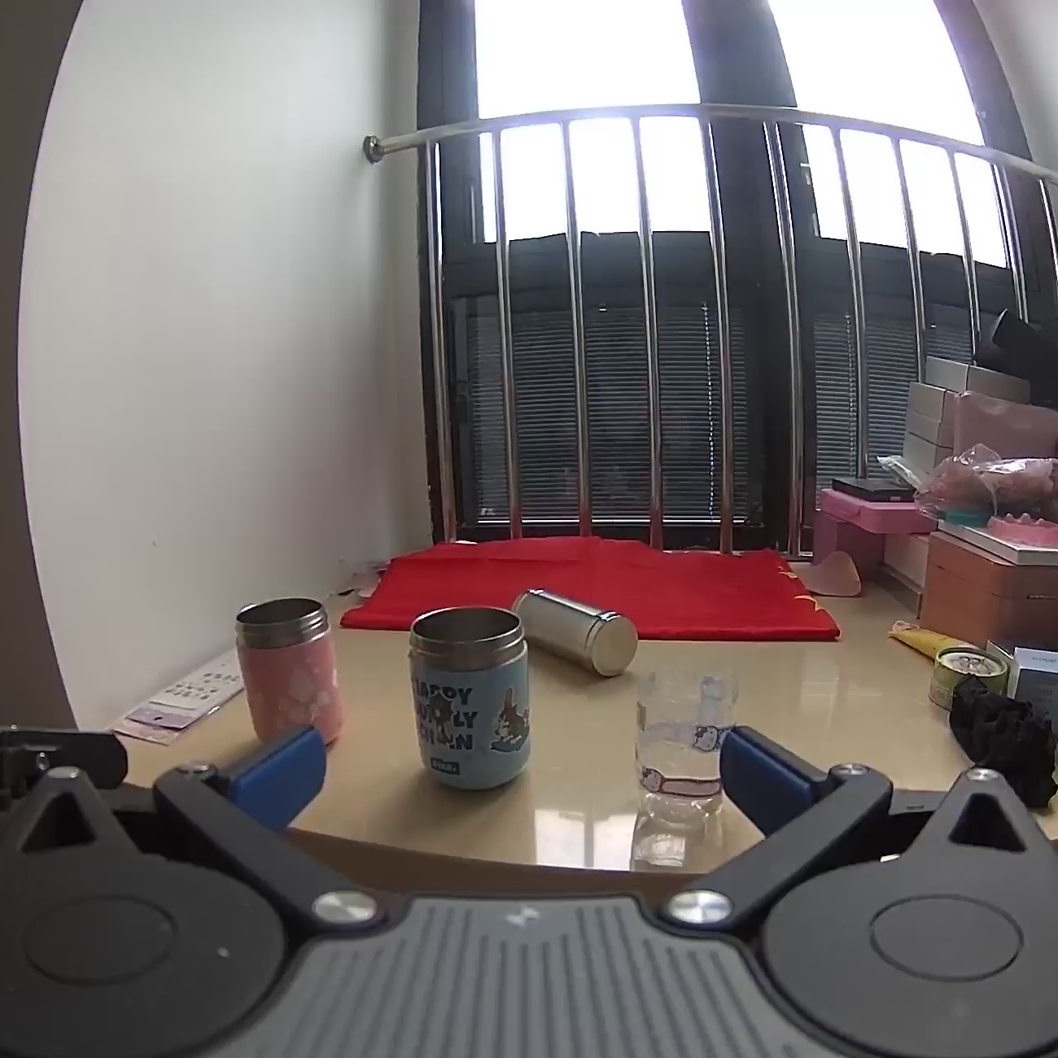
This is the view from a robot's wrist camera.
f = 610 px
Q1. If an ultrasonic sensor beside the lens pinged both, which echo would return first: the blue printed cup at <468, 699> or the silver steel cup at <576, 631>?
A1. The blue printed cup.

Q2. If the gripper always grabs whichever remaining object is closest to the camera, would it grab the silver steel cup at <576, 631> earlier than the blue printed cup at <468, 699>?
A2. No.

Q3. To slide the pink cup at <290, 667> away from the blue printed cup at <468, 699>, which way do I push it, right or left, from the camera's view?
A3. Left.

